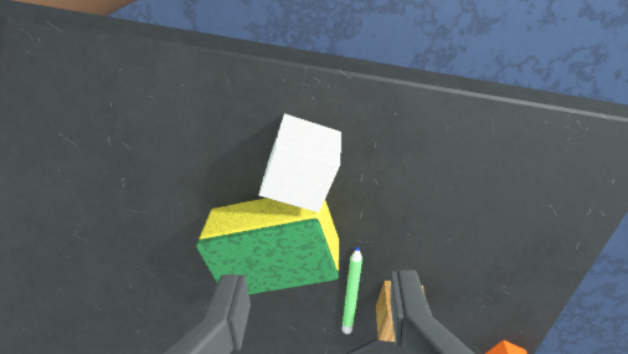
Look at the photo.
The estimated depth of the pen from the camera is 0.35 metres.
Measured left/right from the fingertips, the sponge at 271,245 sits 0.04 metres left.
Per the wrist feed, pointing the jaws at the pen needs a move down.
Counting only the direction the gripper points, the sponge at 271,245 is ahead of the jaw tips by 0.11 metres.
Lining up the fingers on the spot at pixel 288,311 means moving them 0.04 metres left and 0.21 metres down.
